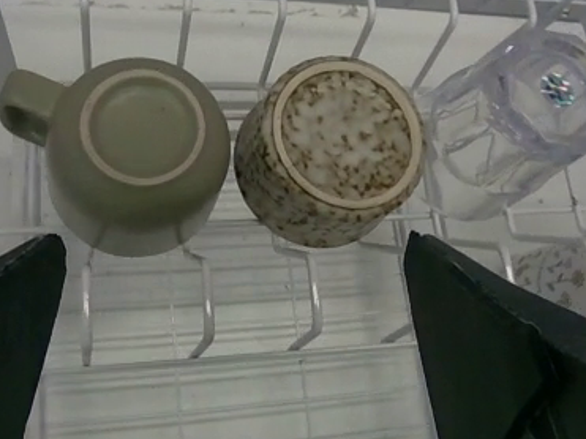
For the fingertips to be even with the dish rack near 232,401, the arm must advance 0.093 meters.
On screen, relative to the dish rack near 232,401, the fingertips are higher.
